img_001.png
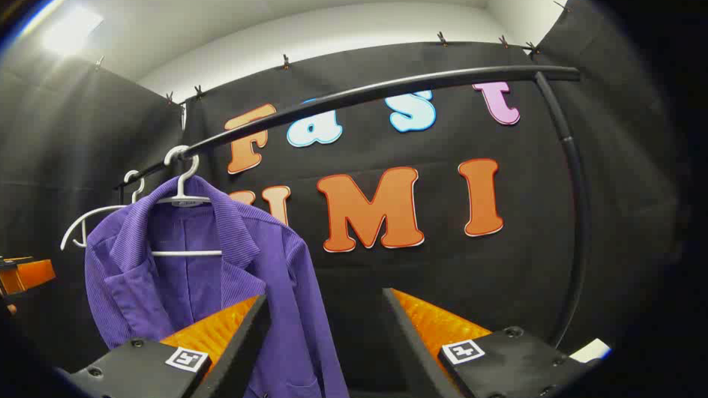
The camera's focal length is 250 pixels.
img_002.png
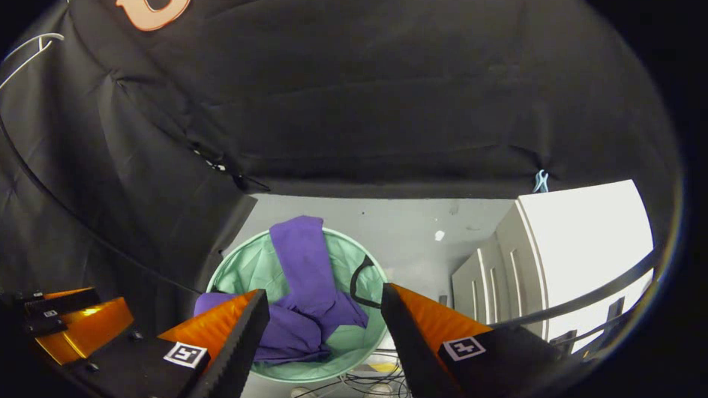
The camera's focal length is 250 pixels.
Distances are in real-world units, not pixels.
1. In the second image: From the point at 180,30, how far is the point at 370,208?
It comes to 115.0 centimeters.
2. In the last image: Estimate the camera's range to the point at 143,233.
The camera is 71.4 centimeters from the point at 143,233.
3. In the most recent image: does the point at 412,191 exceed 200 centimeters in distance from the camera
no
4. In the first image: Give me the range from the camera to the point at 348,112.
Somewhere near 96.7 centimeters.
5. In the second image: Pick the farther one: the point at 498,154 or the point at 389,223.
Farther: the point at 389,223
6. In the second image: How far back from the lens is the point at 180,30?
41.9 centimeters from the camera.
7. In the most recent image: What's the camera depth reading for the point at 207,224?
101.6 centimeters or so.
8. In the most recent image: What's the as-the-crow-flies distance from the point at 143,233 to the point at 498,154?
I get 150.9 centimeters.
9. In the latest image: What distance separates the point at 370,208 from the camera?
I'd estimate 113.7 centimeters.
